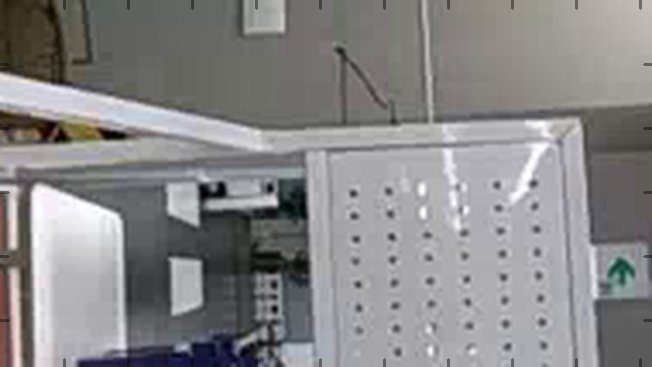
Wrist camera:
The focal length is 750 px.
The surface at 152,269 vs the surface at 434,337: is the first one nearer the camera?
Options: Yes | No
No
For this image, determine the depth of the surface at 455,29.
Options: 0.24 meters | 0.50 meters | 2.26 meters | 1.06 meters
2.26 meters
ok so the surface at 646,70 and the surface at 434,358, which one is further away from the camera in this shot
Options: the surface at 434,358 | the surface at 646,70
the surface at 646,70
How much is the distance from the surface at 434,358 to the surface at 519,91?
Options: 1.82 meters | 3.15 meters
1.82 meters
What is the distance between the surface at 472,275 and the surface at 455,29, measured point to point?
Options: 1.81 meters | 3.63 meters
1.81 meters
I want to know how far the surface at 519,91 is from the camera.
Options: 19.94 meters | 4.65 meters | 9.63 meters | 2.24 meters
2.24 meters
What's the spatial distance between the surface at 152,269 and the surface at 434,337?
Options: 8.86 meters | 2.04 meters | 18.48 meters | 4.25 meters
2.04 meters
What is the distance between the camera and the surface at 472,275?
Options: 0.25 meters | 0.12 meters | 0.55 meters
0.55 meters
